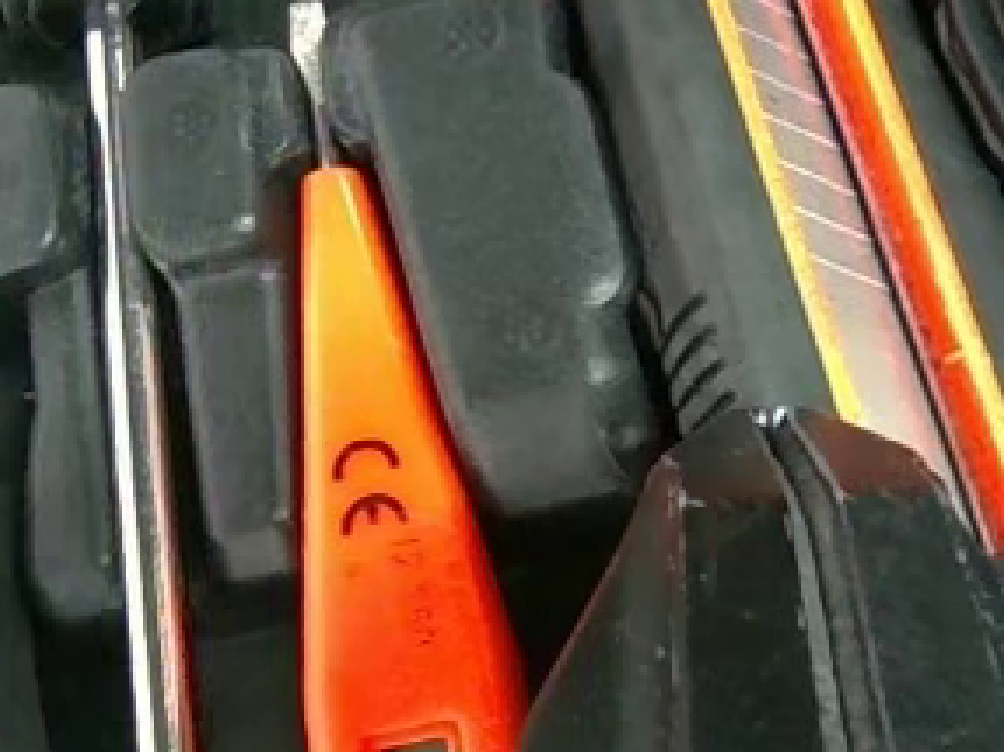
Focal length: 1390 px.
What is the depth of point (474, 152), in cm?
11.7
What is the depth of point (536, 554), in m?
0.119
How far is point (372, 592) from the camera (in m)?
0.107
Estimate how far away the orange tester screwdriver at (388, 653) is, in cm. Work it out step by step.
Physical size ≈ 1.6 cm
Endpoints: (301, 655), (511, 651)
Size in the image = √((511 - 301)² + (655 - 651)²) = 210 px
Distance = focal length · physical size / size in the image = 1390 · 1.6 / 210 = 10.6 cm
